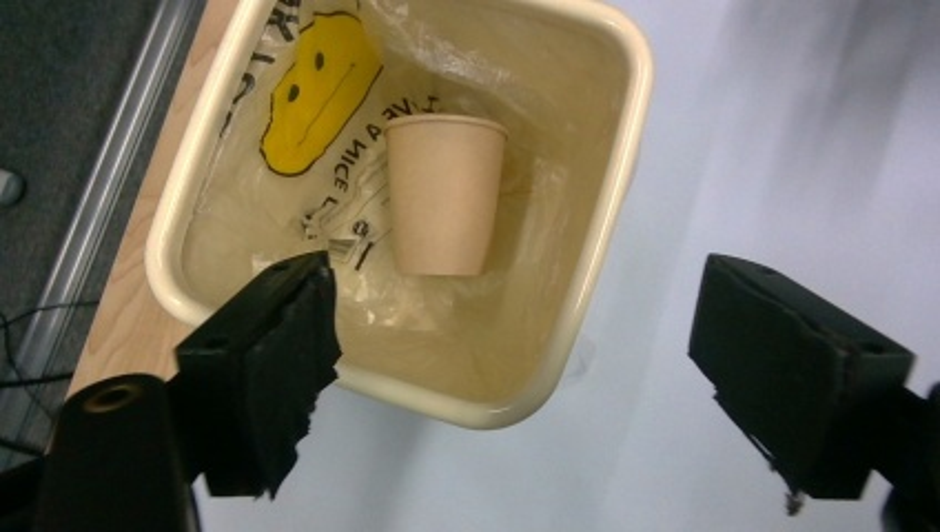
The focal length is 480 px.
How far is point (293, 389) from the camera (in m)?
0.079
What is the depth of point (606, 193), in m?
0.164
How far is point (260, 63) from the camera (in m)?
0.191
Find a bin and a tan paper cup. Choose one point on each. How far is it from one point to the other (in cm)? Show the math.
Bin: at (577, 275), depth ≈ 16.5 cm
Tan paper cup: at (444, 193), depth ≈ 25.4 cm
Gap in the image plane ≈ 6.5 cm
Depth gap = 25.4 - 16.5 = 8.9 cm
Total distance = √(gap in the image plane² + depth gap²) = √(6.5² + 8.9²) = 11.0 cm
